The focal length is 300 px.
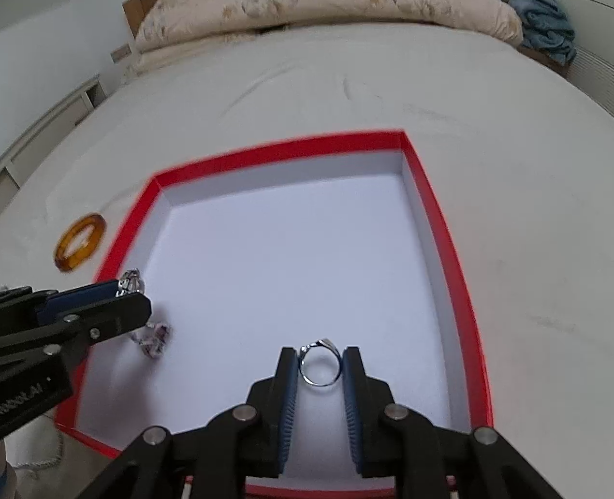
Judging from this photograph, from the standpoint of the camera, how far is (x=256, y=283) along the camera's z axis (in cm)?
17.3

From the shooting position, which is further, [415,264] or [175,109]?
[175,109]

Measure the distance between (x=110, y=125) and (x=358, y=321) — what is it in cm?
74.5

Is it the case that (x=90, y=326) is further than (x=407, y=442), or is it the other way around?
(x=90, y=326)

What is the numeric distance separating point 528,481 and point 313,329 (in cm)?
11.9

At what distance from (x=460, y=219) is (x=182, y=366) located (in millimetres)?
194

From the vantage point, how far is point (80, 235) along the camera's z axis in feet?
0.86

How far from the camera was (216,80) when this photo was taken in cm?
54.1

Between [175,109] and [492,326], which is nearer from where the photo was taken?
[492,326]

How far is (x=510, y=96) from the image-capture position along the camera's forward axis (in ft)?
1.05

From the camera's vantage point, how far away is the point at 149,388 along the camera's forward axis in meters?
0.14

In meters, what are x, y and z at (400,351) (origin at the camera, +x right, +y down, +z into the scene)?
(0.043, 0.047, 0.128)

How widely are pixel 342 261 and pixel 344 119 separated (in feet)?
0.64

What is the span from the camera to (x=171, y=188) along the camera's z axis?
229 mm

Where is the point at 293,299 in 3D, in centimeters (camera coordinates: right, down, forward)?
(-0.8, 2.7, 16.0)

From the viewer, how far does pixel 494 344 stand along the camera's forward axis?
0.397 feet

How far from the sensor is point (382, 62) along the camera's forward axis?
1.474ft

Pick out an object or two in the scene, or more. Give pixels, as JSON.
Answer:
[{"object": "ring", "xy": [319, 362]}]
